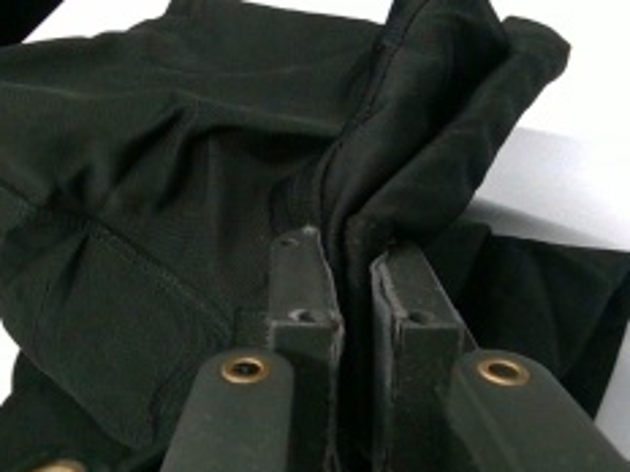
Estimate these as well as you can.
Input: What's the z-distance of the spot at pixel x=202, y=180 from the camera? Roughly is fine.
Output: 0.15 meters.
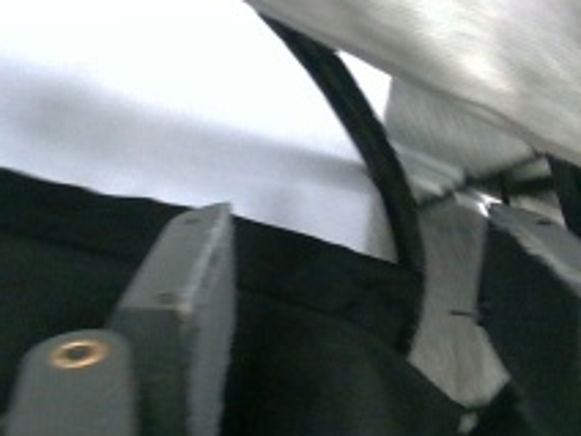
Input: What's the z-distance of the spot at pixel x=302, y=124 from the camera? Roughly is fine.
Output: 0.20 meters.
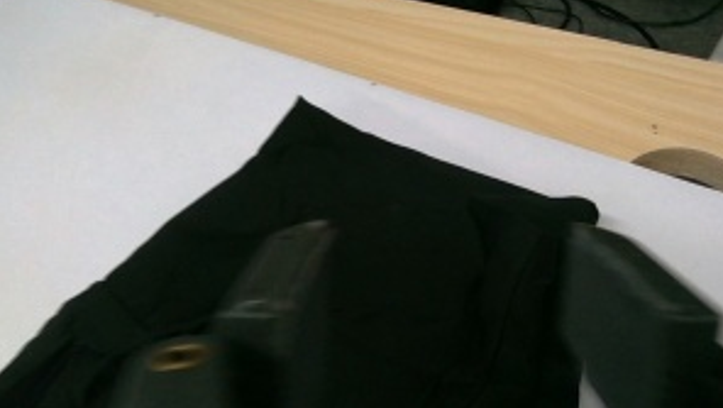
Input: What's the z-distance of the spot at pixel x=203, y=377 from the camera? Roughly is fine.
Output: 0.06 meters.
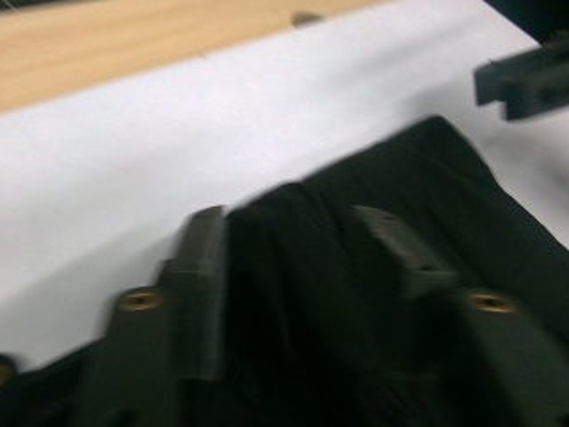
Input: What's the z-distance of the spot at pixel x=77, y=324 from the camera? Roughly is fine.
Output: 0.13 meters.
